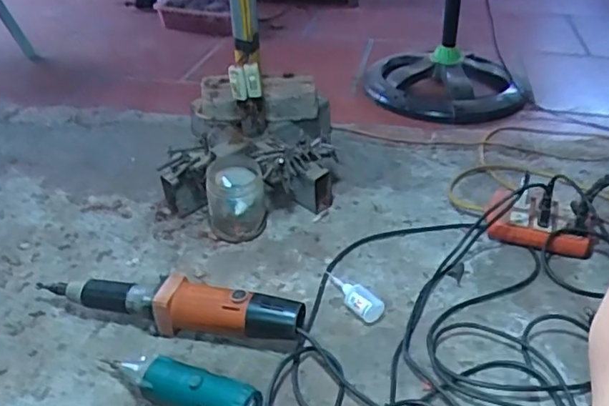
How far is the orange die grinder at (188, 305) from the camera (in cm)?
79.0
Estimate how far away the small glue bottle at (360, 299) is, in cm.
84.9
